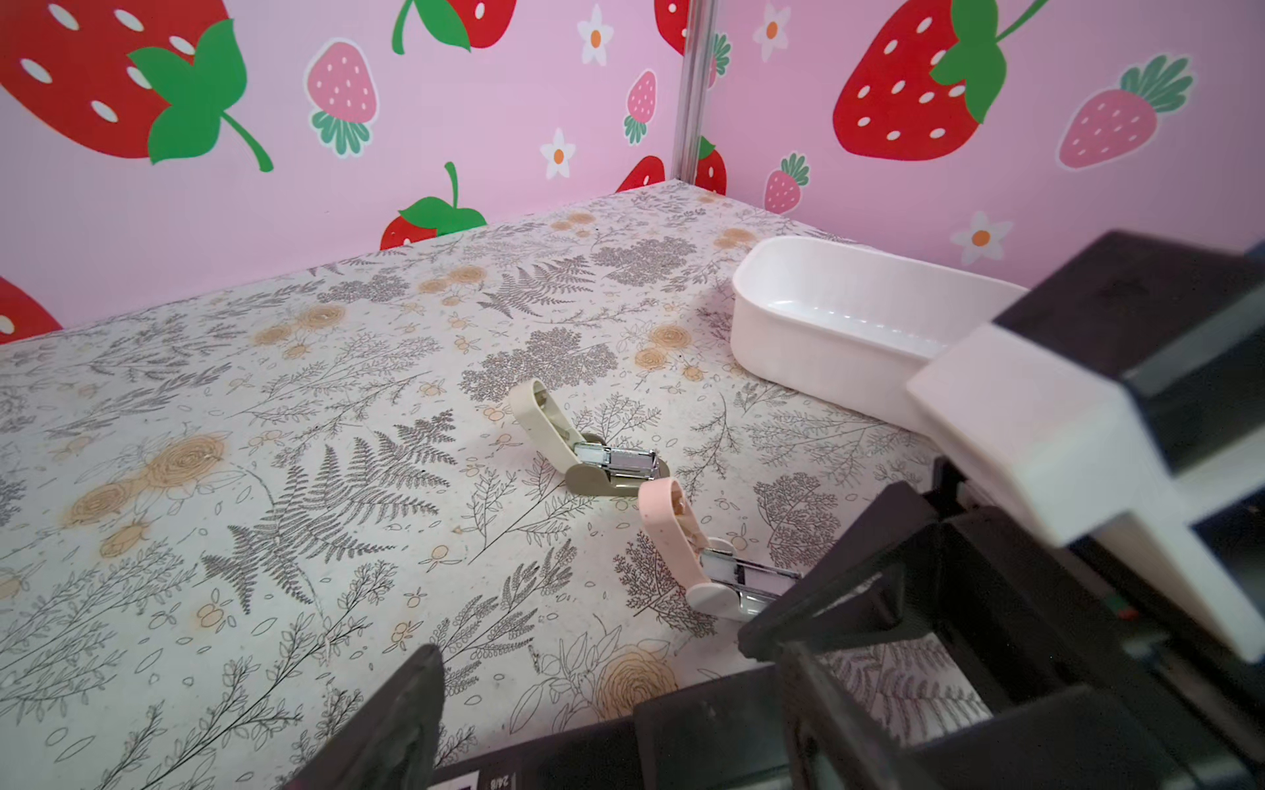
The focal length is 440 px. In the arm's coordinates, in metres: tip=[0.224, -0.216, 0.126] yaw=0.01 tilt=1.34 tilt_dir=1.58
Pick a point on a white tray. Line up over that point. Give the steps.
White tray: at (845, 314)
Going straight down, the gripper lands at: (609, 771)
Offset right in the image ≈ 0.239 m
Offset up in the image ≈ 0.358 m
Image right, in the arm's axes = (cos(yaw), sin(yaw)) = (cos(0.01), sin(0.01)) = (1.000, 0.010)
Image up, in the arm's axes = (-sin(yaw), cos(yaw)) = (-0.010, 1.000)
Move = offset right × image right + offset up × image up = 0.239 × (1.000, 0.010) + 0.358 × (-0.010, 1.000) = (0.235, 0.360) m
Goal = tip + move = (0.224, -0.216) + (0.235, 0.360) = (0.459, 0.144) m
Length of the move = √(0.235² + 0.360²) = 0.430 m
Lined up before the move (within 0.02 m)? 0.430 ≥ 0.02, so no
